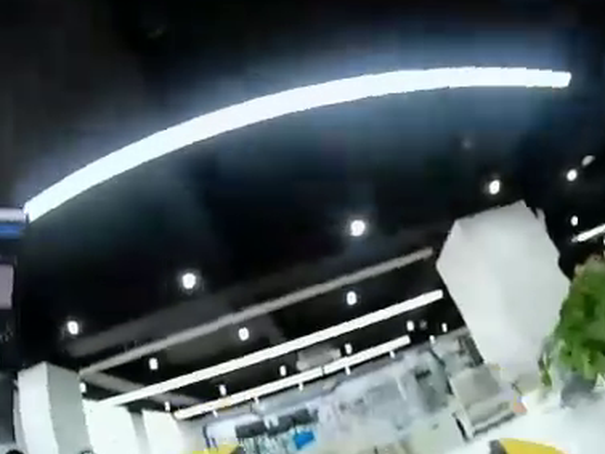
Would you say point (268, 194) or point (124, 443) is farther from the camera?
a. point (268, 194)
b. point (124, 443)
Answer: b.
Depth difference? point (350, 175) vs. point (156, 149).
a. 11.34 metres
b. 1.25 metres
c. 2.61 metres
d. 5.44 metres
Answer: b.
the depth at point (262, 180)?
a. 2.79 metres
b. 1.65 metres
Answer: a.
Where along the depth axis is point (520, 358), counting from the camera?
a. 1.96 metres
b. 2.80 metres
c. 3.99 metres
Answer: b.
